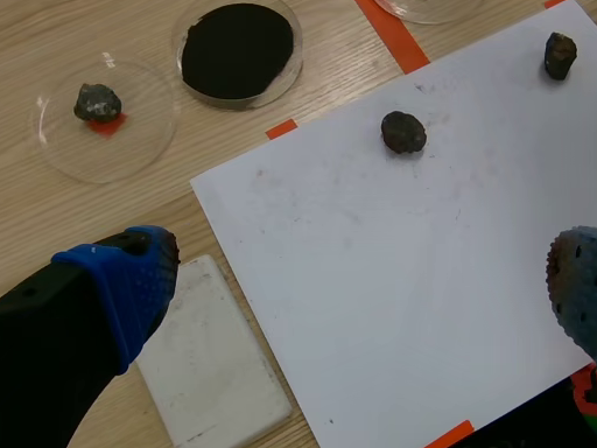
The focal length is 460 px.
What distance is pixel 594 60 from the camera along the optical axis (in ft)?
1.008

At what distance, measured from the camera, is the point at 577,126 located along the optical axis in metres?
0.292

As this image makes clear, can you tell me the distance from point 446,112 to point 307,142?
0.306 ft

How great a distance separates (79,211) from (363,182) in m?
0.178

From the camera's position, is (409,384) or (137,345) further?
(409,384)

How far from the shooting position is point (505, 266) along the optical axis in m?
0.265

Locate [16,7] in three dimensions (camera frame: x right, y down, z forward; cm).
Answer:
(-20.1, -15.5, 34.7)

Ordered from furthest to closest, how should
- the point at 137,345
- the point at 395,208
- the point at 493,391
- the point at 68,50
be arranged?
the point at 68,50 → the point at 395,208 → the point at 493,391 → the point at 137,345

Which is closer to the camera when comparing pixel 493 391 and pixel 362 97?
pixel 493 391

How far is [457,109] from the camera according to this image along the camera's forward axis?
0.986 ft

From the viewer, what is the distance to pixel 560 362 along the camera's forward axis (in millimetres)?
245

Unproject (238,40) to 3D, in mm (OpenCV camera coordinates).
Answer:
(-41, -126, 325)

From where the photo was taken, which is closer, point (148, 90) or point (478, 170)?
point (478, 170)

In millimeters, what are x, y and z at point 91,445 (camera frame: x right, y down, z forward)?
(-113, 121, 247)

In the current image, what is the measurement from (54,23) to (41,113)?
7.2 cm

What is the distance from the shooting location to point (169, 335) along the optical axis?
9.93 inches

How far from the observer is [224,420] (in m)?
0.236

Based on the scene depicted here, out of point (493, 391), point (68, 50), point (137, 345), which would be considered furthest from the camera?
point (68, 50)

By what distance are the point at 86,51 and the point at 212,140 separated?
0.116 m

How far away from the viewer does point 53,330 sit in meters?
0.075

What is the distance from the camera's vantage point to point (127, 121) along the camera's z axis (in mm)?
312

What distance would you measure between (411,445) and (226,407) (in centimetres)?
10.1

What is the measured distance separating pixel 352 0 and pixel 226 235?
192 mm
